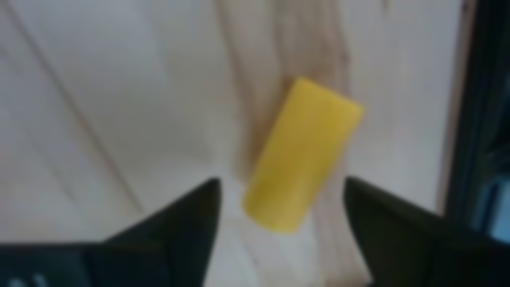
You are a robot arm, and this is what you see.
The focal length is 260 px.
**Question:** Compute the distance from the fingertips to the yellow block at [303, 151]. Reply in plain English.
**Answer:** The gap between the jaw tips and the yellow block at [303, 151] is about 0.020m.

